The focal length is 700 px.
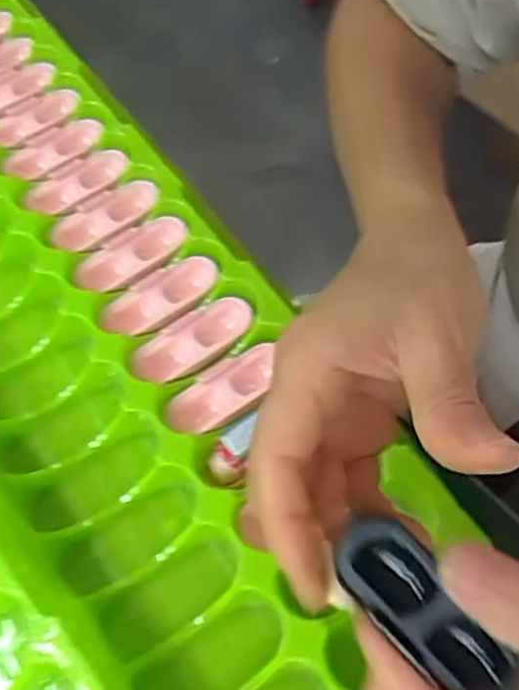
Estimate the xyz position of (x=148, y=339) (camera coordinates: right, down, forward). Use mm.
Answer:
(-55, -3, 342)

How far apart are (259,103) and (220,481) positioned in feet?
4.282

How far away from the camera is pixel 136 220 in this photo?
378 millimetres

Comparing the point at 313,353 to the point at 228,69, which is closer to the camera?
the point at 313,353

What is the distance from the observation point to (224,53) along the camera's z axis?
1.527 m

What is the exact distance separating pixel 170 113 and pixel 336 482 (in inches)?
53.21

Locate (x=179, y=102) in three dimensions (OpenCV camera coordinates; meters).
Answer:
(-0.173, -0.522, 1.476)

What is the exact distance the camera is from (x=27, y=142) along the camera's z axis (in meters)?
0.407

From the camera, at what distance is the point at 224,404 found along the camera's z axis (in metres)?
0.326

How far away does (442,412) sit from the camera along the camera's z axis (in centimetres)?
19.7

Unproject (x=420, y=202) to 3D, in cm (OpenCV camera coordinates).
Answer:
(5.8, -5.2, 25.4)

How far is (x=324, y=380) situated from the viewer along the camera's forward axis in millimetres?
216

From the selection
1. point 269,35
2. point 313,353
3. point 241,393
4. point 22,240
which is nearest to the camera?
point 313,353

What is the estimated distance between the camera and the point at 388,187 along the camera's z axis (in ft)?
0.877

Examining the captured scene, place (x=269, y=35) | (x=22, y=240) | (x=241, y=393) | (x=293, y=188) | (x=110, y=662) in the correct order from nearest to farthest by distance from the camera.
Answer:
(x=110, y=662), (x=241, y=393), (x=22, y=240), (x=293, y=188), (x=269, y=35)

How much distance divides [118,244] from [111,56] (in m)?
1.542

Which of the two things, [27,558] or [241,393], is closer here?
[27,558]

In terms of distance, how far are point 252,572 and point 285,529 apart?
8.9cm

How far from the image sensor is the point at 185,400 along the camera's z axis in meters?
0.330

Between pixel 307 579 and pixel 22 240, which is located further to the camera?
pixel 22 240

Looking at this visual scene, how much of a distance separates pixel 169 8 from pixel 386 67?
163.7 cm

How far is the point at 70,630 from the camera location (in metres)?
0.254

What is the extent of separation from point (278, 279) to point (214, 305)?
45.51 inches
